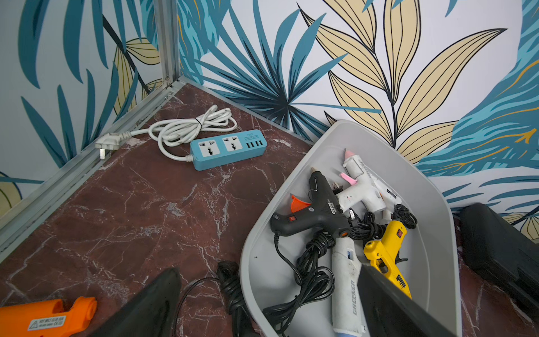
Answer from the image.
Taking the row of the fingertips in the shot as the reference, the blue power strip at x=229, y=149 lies above it.
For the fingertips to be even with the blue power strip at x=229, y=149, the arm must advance 29.7 centimeters.
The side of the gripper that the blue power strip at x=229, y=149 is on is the left.
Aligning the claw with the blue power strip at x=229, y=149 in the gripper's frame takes 8.0 centimeters to the left and 5.5 centimeters down.
